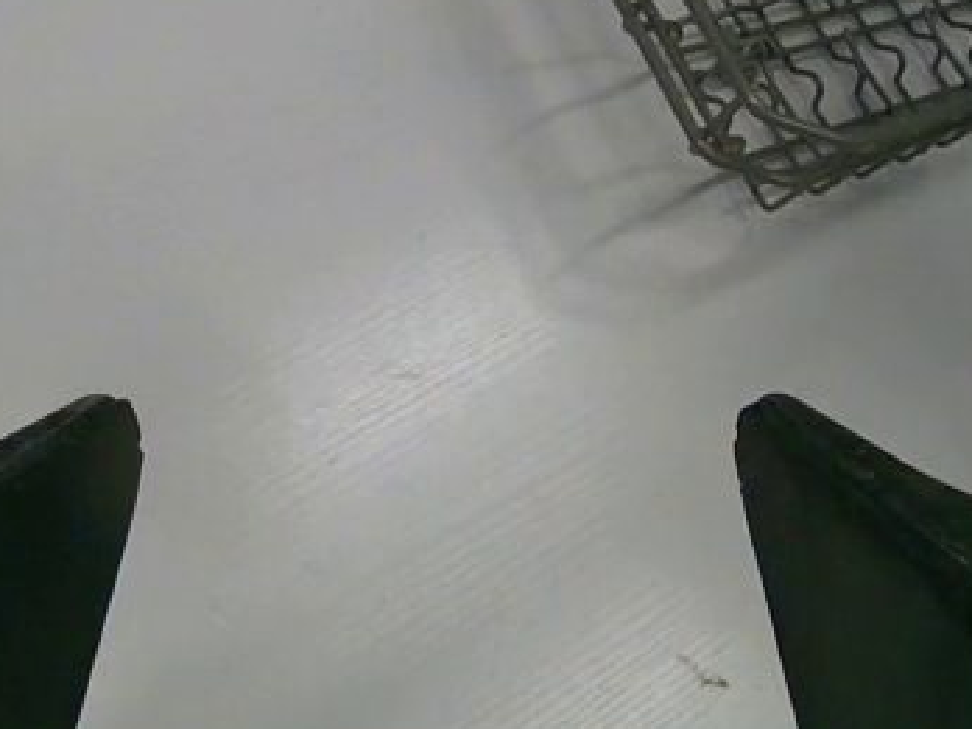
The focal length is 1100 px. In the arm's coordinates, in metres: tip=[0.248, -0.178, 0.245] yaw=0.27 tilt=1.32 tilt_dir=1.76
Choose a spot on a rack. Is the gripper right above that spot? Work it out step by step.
Rack: at (842, 9)
Spot straight below the gripper: (240, 620)
Error right in the image ≈ 0.261 m
Error up in the image ≈ 0.294 m
Image right, in the arm's axes = (cos(yaw), sin(yaw)) = (cos(0.27), sin(0.27)) = (0.964, 0.267)
Image up, in the arm's axes = (-sin(yaw), cos(yaw)) = (-0.267, 0.964)
Move = error right · image right + error up · image up = 0.261 · (0.964, 0.267) + 0.294 · (-0.267, 0.964) = (0.173, 0.353) m
Goal = tip + move = (0.248, -0.178) + (0.173, 0.353) = (0.421, 0.175) m
Distance to move = √(0.173² + 0.353²) = 0.393 m
Lined up (within 0.02 m)? 0.393 ≥ 0.02, so no
